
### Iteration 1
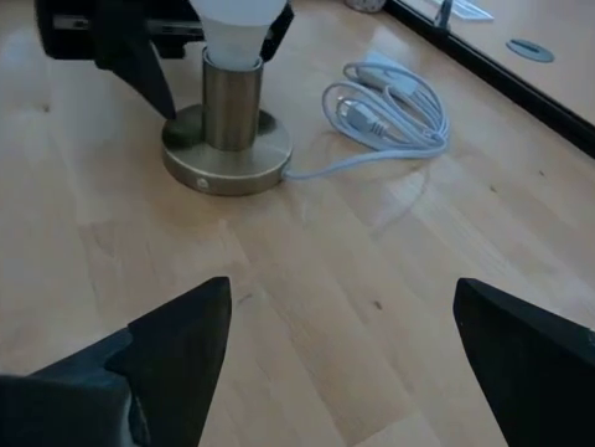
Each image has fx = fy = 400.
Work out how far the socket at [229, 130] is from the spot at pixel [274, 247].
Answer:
The distance is about 87 millimeters.

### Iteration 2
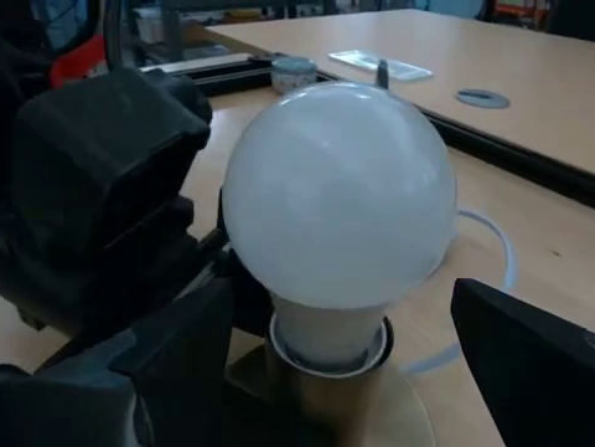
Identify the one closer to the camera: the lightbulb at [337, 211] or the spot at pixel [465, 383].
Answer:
The lightbulb at [337, 211] is nearer the lens.
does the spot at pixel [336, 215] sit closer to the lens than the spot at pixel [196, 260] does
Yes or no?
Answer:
Yes.
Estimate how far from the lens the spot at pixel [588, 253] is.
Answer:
The depth is 290 millimeters.
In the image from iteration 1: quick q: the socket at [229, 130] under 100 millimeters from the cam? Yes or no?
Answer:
No.

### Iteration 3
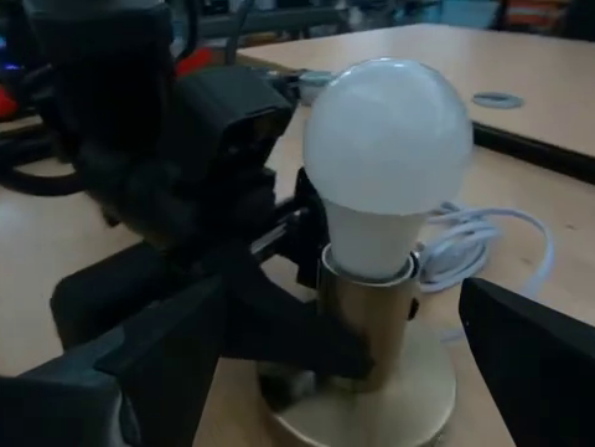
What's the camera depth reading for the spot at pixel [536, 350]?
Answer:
The camera is 74 millimeters from the spot at pixel [536, 350].
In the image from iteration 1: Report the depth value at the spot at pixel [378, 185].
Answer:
Its depth is about 321 millimeters.
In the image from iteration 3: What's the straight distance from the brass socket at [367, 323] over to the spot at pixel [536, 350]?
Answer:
Looks like 100 millimeters.
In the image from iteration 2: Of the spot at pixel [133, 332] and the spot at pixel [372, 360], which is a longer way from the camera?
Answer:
Probably the spot at pixel [372, 360].
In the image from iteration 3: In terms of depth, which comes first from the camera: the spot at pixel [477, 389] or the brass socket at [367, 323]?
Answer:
The brass socket at [367, 323] sits closer.
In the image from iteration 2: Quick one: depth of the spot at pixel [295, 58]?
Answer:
Roughly 561 millimeters.
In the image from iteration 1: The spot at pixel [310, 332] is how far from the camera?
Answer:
222 millimeters from the camera.
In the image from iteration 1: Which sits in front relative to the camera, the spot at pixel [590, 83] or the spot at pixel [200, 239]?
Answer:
Closer: the spot at pixel [200, 239]
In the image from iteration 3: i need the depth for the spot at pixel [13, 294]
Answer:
Estimated at 274 millimeters.
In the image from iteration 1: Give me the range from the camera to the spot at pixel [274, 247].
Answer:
The spot at pixel [274, 247] sits about 258 millimeters away.
